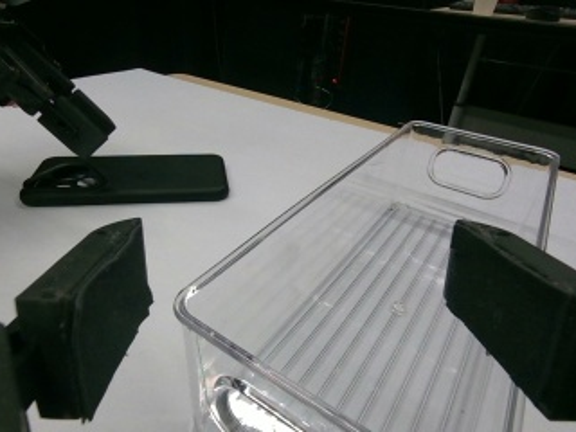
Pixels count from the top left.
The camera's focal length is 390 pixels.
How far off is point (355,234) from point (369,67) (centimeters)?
180.8 cm
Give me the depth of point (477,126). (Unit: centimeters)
160.7 cm
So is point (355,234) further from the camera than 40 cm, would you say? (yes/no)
No
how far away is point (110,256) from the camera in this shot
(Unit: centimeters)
7.4 cm
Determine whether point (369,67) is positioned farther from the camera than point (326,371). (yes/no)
Yes
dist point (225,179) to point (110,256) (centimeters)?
26.6 cm
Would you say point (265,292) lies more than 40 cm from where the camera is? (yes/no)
No
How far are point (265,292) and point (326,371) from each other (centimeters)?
5.0 cm
